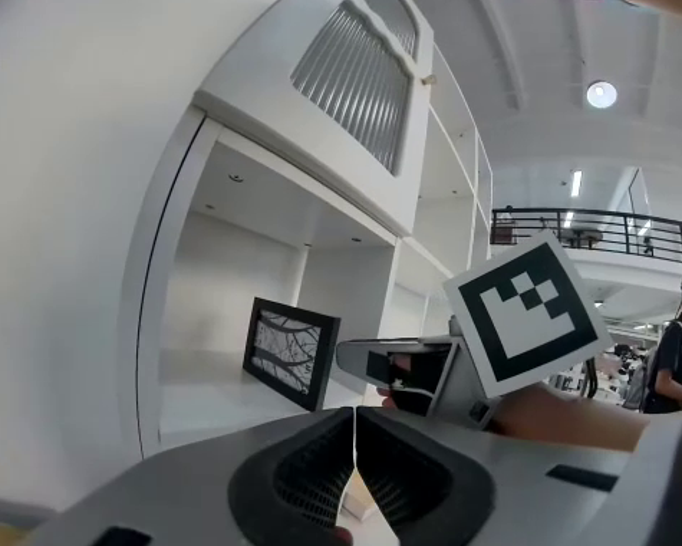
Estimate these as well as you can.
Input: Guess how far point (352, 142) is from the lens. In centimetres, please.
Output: about 22.3 centimetres
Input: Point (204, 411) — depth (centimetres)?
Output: about 16.3 centimetres
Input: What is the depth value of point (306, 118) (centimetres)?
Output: about 18.2 centimetres
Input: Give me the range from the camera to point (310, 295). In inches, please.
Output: about 17.0 inches
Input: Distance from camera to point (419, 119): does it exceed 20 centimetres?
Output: yes
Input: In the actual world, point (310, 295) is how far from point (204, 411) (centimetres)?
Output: about 29.1 centimetres
